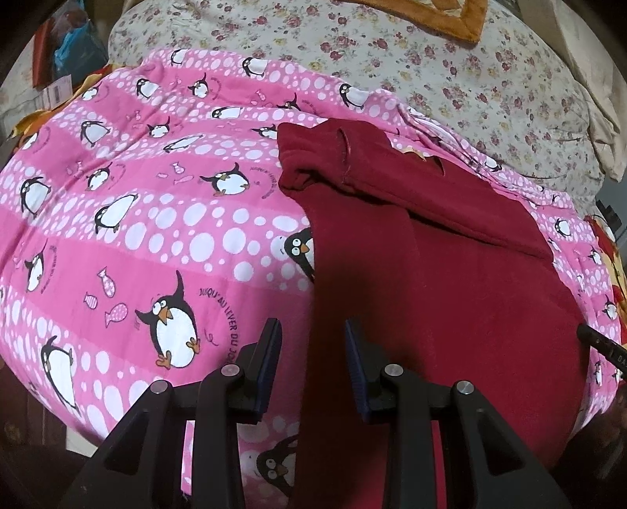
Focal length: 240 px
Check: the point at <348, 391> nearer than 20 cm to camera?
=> yes
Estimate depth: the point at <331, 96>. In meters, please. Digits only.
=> 0.338
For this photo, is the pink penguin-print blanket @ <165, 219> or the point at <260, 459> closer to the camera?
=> point at <260, 459>
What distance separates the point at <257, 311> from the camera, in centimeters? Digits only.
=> 14.1
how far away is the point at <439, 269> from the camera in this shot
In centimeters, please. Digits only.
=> 17.7
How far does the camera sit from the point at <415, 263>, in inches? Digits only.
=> 6.4
